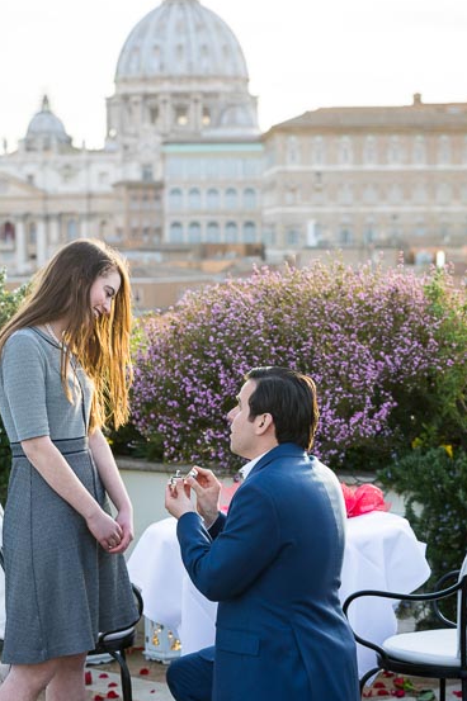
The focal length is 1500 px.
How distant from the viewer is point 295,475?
361 cm

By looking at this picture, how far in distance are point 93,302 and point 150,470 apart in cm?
291

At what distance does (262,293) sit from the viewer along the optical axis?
719cm

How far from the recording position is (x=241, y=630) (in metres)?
3.63

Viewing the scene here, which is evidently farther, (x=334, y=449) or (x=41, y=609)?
(x=334, y=449)

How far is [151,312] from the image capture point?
822cm

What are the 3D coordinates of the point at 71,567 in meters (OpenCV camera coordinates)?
(-0.42, 0.56, 3.87)

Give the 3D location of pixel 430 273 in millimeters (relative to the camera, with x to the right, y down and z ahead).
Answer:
(1041, -408, 7968)

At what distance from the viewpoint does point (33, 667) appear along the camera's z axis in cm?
387

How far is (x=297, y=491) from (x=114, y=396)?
0.81m

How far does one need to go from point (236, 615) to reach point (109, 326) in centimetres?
90

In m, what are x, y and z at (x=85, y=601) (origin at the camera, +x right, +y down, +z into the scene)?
(-0.38, 0.65, 3.89)

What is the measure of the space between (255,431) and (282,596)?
1.35 ft

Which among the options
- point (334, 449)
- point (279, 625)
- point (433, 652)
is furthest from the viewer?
point (334, 449)

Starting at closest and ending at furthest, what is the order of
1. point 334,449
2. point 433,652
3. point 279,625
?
point 279,625, point 433,652, point 334,449

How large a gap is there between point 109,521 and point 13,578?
0.30 m

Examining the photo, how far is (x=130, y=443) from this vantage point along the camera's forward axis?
711 centimetres

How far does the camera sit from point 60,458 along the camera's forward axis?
3816mm

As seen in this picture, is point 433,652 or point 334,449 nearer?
point 433,652

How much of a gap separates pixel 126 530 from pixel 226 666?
20.7 inches

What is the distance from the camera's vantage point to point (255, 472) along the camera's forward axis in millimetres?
3643

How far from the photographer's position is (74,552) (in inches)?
152

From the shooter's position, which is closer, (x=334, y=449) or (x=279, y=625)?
(x=279, y=625)
